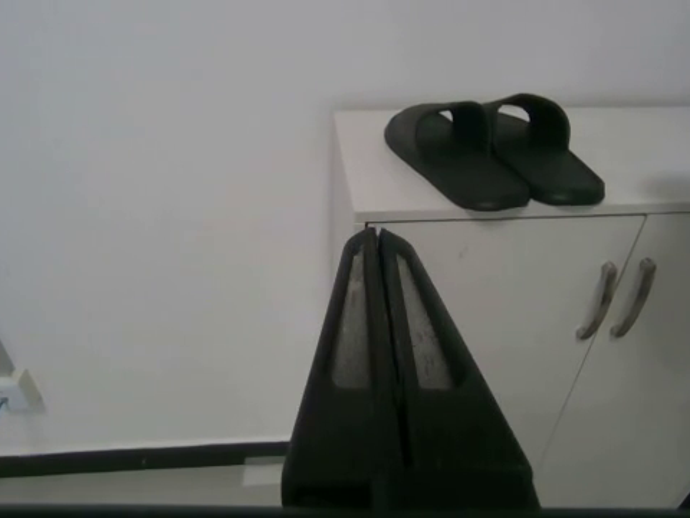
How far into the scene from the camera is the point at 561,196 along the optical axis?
0.36 meters

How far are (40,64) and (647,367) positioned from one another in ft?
2.43

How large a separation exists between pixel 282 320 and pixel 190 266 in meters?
0.17

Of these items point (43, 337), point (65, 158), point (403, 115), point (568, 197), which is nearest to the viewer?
point (568, 197)

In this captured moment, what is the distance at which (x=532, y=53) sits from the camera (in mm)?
577

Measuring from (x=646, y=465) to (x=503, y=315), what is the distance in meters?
0.37

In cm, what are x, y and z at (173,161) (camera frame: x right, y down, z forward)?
(-21.9, -12.3, 59.3)

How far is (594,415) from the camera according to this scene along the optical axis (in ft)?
1.76

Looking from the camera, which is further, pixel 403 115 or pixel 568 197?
pixel 403 115

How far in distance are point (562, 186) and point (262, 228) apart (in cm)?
40.2

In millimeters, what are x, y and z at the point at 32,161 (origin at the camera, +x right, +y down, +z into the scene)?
(-389, -121, 574)

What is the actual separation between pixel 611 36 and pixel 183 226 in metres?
0.60

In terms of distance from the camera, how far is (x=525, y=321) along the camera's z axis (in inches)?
17.16

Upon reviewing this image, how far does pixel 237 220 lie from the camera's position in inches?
25.29

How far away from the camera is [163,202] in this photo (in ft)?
2.03

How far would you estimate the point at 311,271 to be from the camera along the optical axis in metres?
0.69

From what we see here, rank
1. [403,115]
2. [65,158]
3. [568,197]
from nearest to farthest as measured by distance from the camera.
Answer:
[568,197], [403,115], [65,158]

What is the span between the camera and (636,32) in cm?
57.9

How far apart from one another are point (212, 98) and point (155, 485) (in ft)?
2.44

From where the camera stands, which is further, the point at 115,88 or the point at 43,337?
the point at 43,337

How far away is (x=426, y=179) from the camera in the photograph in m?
0.40

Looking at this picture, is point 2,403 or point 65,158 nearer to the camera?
point 65,158

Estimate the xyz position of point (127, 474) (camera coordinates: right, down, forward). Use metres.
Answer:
(-0.430, 0.423, 0.906)
